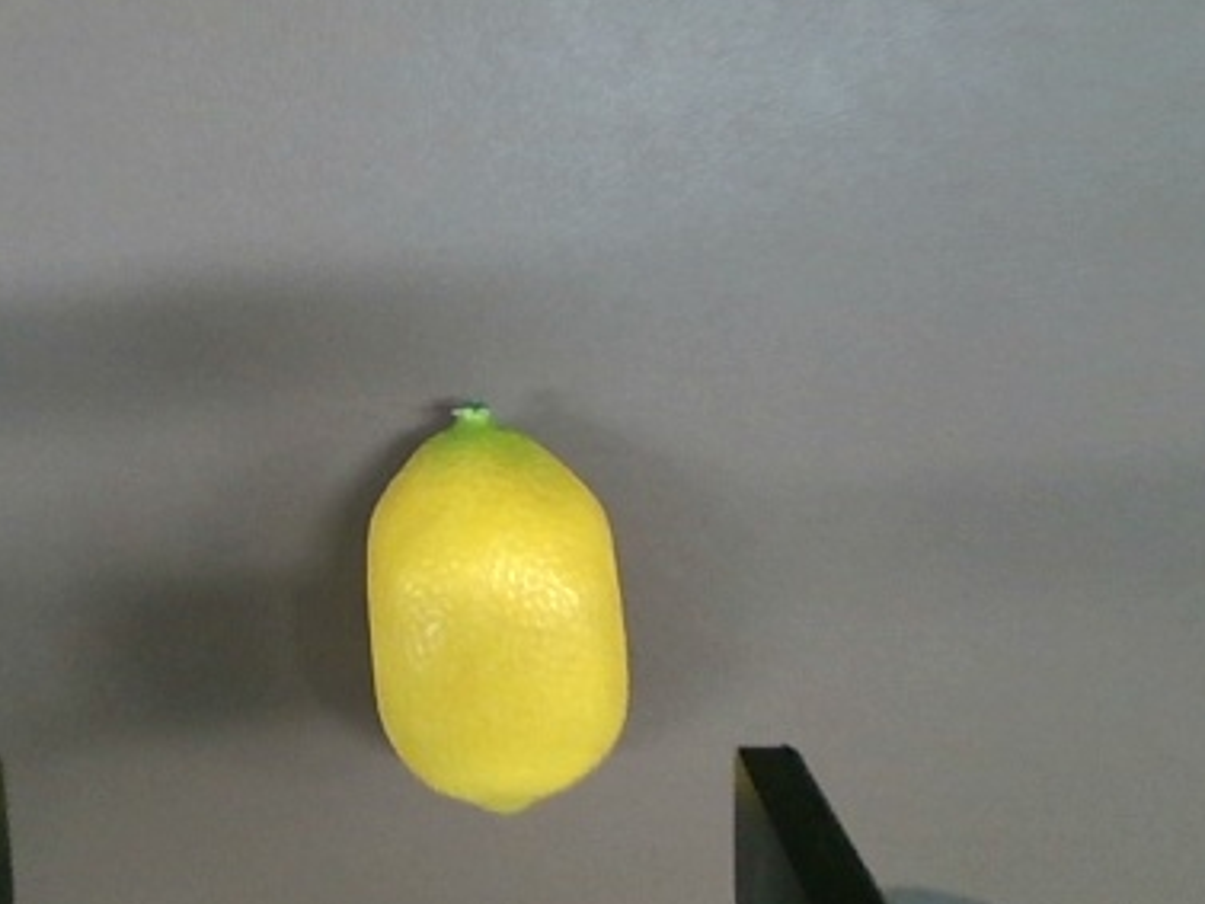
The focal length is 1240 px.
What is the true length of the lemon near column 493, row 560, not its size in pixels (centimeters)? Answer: around 9.0 cm
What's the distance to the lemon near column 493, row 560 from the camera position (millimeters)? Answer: around 254 mm
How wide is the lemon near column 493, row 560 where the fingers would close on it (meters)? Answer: around 0.052 m
